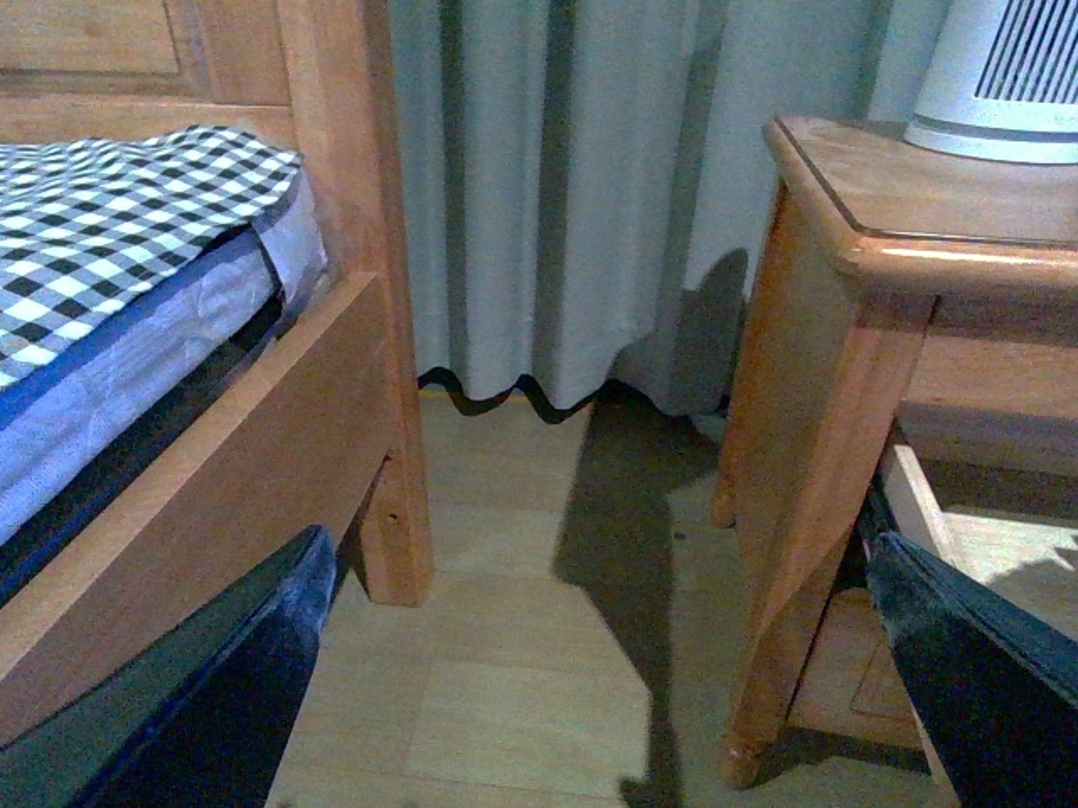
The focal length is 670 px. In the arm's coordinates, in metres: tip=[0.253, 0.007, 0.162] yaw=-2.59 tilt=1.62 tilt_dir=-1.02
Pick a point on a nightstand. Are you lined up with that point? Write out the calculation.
Nightstand: pixel (843, 421)
Spot straight below the gripper: below the image
Gap right in the image ≈ 0.170 m
Gap up in the image ≈ 0.261 m
Image right, in the arm's axes = (cos(yaw), sin(yaw)) = (cos(-2.59), sin(-2.59)) = (-0.852, -0.524)
Image up, in the arm's axes = (-sin(yaw), cos(yaw)) = (0.524, -0.852)
Move = gap right × image right + gap up × image up = 0.170 × (-0.852, -0.524) + 0.261 × (0.524, -0.852) = (-0.008, -0.311) m
Target = tip + move = (0.253, 0.007) + (-0.008, -0.311) = (0.245, -0.304) m
Distance to move = √((-0.008)² + (-0.311)²) = 0.311 m
Lined up (within 0.02 m)? 0.311 ≥ 0.02, so no
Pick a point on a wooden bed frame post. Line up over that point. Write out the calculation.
Wooden bed frame post: pixel (359, 186)
Spot straight below the gripper: below the image
Gap right in the image ≈ -0.138 m
Gap up in the image ≈ 0.422 m
Image right, in the arm's axes = (cos(yaw), sin(yaw)) = (cos(-2.59), sin(-2.59)) = (-0.852, -0.524)
Image up, in the arm's axes = (-sin(yaw), cos(yaw)) = (0.524, -0.852)
Move = gap right × image right + gap up × image up = -0.138 × (-0.852, -0.524) + 0.422 × (0.524, -0.852) = (0.339, -0.287) m
Target = tip + move = (0.253, 0.007) + (0.339, -0.287) = (0.592, -0.280) m
Distance to move = √(0.339² + (-0.287)²) = 0.444 m
Lined up before the move (within 0.02 m)? 0.444 ≥ 0.02, so no
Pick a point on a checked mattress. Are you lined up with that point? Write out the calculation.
Checked mattress: pixel (101, 219)
Spot straight below the gripper: below the image
Gap right in the image ≈ -0.225 m
Gap up in the image ≈ 0.256 m
Image right, in the arm's axes = (cos(yaw), sin(yaw)) = (cos(-2.59), sin(-2.59)) = (-0.852, -0.524)
Image up, in the arm's axes = (-sin(yaw), cos(yaw)) = (0.524, -0.852)
Move = gap right × image right + gap up × image up = -0.225 × (-0.852, -0.524) + 0.256 × (0.524, -0.852) = (0.326, -0.100) m
Target = tip + move = (0.253, 0.007) + (0.326, -0.100) = (0.579, -0.093) m
Distance to move = √(0.326² + (-0.100)²) = 0.341 m
Lined up (within 0.02 m)? 0.341 ≥ 0.02, so no
